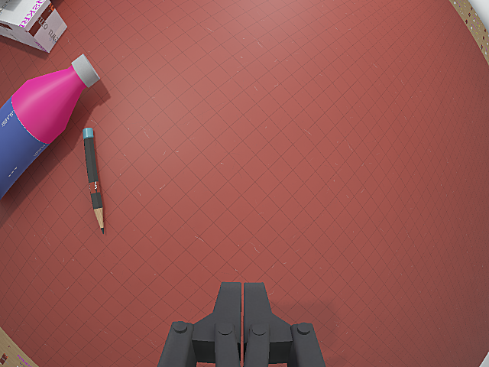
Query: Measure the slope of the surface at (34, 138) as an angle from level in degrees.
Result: about 62°
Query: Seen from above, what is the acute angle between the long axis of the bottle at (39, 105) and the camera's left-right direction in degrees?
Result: about 38°
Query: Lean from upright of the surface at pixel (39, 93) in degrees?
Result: about 62°
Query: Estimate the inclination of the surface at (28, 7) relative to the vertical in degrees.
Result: about 90°
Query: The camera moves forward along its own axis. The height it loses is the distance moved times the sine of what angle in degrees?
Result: about 78°
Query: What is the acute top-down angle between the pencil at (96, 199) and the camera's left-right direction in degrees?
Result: about 79°
